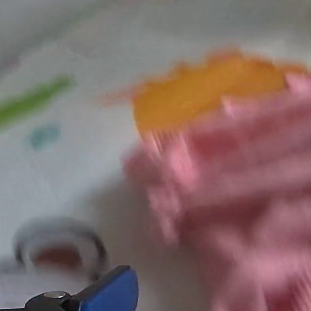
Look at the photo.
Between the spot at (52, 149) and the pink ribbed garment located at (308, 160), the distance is 24 centimetres.
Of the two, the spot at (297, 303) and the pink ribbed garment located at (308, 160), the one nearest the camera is the spot at (297, 303).
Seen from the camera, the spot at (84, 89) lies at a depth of 57 centimetres.
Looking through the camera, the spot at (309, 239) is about 19 centimetres away.
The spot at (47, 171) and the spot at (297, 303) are 23 centimetres apart.
